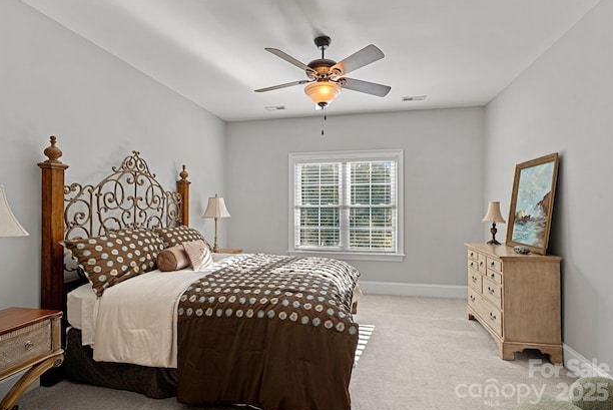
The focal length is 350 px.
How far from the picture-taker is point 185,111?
463 cm

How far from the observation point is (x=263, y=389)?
2.11 metres

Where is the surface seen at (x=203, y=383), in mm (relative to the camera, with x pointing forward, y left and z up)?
(2214, 641, -1113)

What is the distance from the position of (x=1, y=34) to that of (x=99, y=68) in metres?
0.85

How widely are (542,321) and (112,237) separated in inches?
143

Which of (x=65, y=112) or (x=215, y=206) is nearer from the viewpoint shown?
(x=65, y=112)

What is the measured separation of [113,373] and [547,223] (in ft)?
12.0

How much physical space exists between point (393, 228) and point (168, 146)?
331cm

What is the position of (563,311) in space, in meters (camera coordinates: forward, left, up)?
(2.97, -2.18, -0.90)

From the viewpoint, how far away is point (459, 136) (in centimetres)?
504

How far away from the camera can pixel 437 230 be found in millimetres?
5123

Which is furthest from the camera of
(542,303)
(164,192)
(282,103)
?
(282,103)

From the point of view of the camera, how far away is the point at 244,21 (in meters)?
2.76

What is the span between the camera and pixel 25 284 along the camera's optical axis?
256 centimetres

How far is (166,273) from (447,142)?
13.5ft

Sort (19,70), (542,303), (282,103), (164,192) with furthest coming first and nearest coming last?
(282,103) → (164,192) → (542,303) → (19,70)

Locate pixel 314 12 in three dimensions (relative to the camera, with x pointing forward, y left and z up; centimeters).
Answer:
(263, -6, 144)

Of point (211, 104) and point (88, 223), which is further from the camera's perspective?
point (211, 104)

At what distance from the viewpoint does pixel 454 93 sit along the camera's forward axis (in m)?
4.46

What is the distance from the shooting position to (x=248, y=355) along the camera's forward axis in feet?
7.11

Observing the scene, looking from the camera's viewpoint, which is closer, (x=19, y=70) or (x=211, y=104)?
(x=19, y=70)

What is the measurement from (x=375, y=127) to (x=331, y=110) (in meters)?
0.72

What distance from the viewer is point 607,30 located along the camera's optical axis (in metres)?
2.39
